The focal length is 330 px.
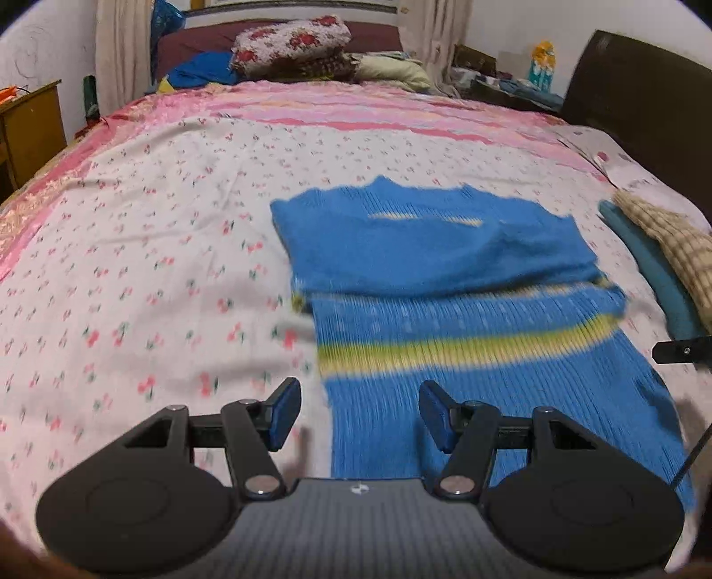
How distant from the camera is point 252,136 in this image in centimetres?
48.5

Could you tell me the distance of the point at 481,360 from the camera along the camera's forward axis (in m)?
0.230

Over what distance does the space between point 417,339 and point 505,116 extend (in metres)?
1.135

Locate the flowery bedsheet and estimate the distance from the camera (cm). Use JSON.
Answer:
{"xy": [134, 249], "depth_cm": 26.6}

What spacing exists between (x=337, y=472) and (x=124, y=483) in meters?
0.130

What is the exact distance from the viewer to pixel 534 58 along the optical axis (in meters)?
1.357

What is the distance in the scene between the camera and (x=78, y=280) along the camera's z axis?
0.231 meters

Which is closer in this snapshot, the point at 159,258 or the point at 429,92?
the point at 159,258

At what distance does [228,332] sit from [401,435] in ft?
0.446

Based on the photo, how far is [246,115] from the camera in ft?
2.042

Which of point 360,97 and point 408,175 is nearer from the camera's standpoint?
point 408,175

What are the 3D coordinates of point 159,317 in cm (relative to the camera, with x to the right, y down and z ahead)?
(-14.9, 0.6, 21.6)

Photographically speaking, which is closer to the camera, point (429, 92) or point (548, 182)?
point (548, 182)

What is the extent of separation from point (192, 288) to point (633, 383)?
0.395 meters

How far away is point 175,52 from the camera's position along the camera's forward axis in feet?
4.547

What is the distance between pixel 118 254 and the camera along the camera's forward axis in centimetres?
26.0

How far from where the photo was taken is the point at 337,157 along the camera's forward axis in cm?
47.9

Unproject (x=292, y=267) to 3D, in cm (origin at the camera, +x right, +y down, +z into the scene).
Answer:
(-5.1, -3.2, 25.0)

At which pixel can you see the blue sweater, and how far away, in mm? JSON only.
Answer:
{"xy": [446, 284], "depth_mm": 254}
